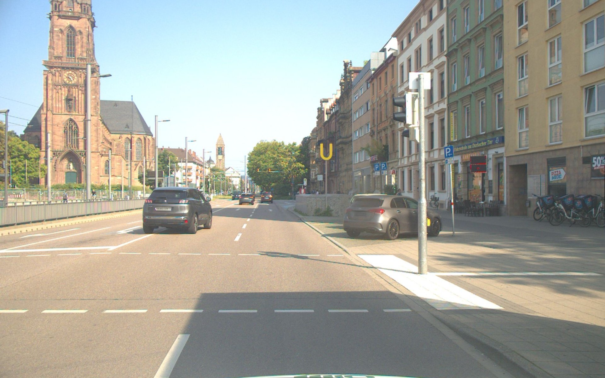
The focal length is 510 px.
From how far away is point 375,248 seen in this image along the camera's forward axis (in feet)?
45.2

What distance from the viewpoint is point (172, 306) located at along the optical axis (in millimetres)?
6532

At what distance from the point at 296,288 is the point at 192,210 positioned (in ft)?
32.9

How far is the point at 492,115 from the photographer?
31.2 m

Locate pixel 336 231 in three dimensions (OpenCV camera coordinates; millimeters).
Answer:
(1158, 1725, 20088)

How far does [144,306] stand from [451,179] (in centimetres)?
3424

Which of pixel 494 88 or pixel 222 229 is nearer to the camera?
pixel 222 229

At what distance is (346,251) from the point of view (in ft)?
43.7

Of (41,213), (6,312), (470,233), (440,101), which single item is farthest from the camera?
(440,101)

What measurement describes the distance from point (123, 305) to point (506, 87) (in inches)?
1094

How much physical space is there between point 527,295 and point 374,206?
9.42 m

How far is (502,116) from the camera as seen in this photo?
30.7 m

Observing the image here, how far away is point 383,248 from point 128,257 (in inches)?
256

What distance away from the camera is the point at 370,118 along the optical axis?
214ft

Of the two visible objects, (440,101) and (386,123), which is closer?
(440,101)

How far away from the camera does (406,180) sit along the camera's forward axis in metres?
49.8

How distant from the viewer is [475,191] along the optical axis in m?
34.6

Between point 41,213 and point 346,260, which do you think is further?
point 41,213

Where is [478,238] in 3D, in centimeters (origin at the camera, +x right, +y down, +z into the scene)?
(574, 170, 1713)

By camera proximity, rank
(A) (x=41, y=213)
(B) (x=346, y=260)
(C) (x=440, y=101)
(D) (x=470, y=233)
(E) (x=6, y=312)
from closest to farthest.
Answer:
1. (E) (x=6, y=312)
2. (B) (x=346, y=260)
3. (D) (x=470, y=233)
4. (A) (x=41, y=213)
5. (C) (x=440, y=101)

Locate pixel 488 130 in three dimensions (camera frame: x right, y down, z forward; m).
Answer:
(11.35, -3.30, 31.82)

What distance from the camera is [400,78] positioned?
51960mm

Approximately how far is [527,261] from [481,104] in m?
23.9
